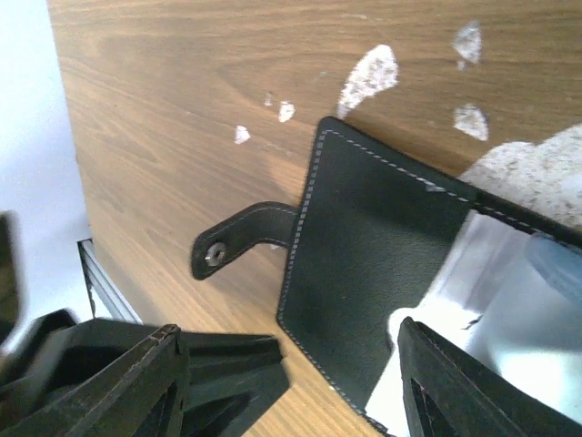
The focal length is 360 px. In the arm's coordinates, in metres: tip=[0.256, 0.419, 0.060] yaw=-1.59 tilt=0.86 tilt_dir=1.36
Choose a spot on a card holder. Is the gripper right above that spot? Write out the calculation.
Card holder: at (378, 218)
Going straight down, the gripper lands at: (381, 292)
Gap right in the image: about -0.003 m
Gap up in the image: about 0.025 m
Image right, in the arm's axes = (cos(yaw), sin(yaw)) = (cos(-1.59), sin(-1.59)) = (-0.019, -1.000)
Image up, in the arm's axes = (-sin(yaw), cos(yaw)) = (1.000, -0.019)
Move = gap right * image right + gap up * image up = -0.003 * (-0.019, -1.000) + 0.025 * (1.000, -0.019) = (0.025, 0.003) m
Goal = tip + move = (0.256, 0.419) + (0.025, 0.003) = (0.281, 0.422) m
Length of the move = sqrt(0.025^2 + 0.003^2) = 0.025 m
Lined up (within 0.02 m)? 0.025 >= 0.02, so no
